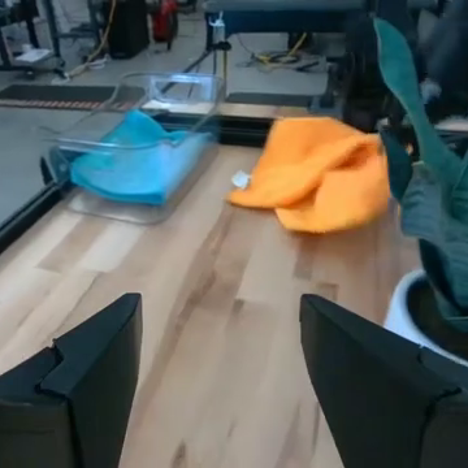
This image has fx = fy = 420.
### Relative to my fingertips, how far to the side is the orange towel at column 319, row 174? Use a full sentence.
Taken left-right from the claw, the orange towel is located 6.0 inches to the right.

### By how much should the gripper move forward to bring its tips level with the orange towel? Use a full sentence.
Counting only the direction the gripper points, the orange towel is ahead of the jaw tips by 16.1 inches.

